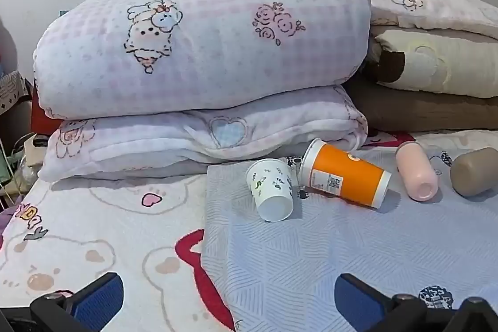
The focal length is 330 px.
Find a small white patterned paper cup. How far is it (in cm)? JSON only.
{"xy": [271, 189], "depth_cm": 47.3}
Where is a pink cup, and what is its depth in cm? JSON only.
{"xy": [417, 171], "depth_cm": 47.3}
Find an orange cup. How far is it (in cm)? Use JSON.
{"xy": [346, 179], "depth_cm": 47.7}
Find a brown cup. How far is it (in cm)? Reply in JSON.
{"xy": [477, 171], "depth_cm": 43.8}
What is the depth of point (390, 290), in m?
0.36
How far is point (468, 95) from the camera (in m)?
0.66
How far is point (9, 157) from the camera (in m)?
1.07
